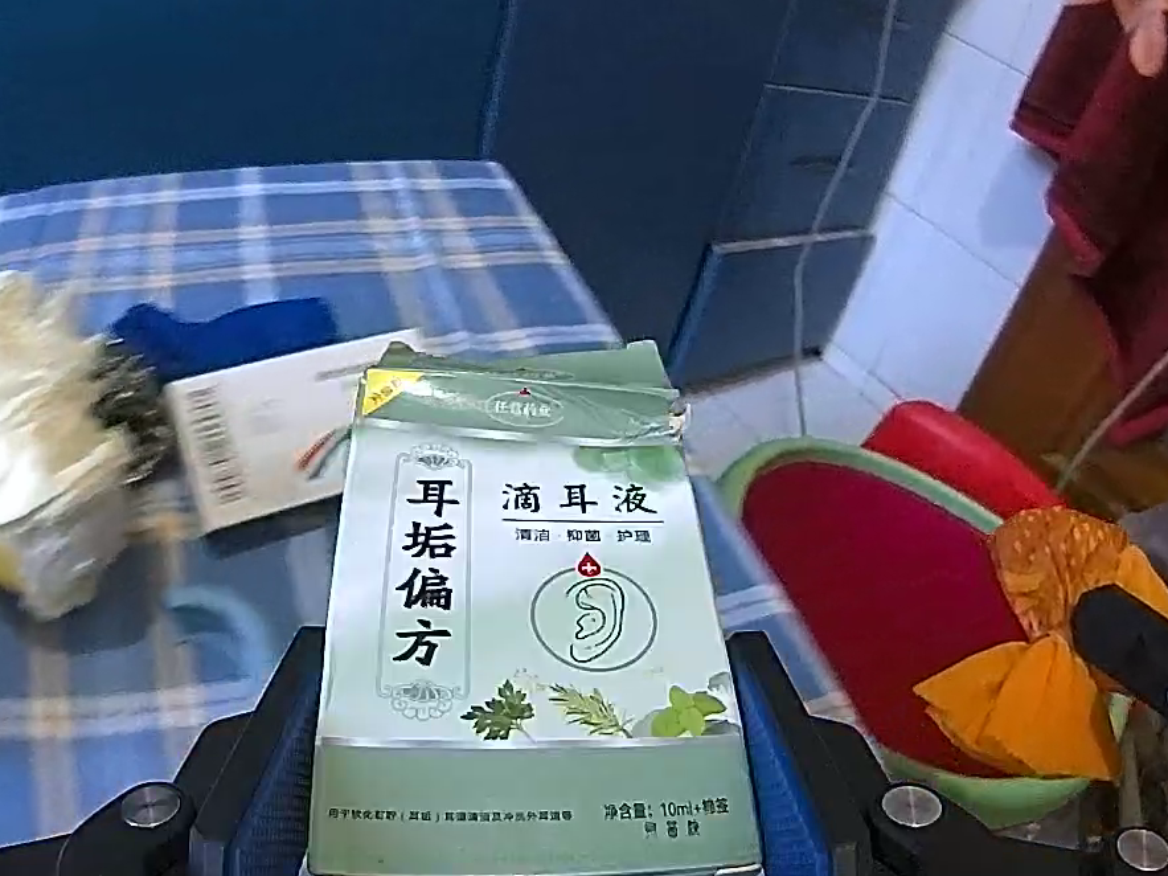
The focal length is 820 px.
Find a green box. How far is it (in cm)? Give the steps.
Pixel: (525, 629)
Endpoints: (326, 629), (722, 629)
Size in pixels = 722 - 326 = 396 px
Real size ≈ 5.6 cm
Distance from the camera = focal length * real size / size in pixels = 820 * 5.6 / 396 = 11.6 cm
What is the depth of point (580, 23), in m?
0.73
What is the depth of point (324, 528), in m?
0.27
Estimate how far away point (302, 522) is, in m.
0.27
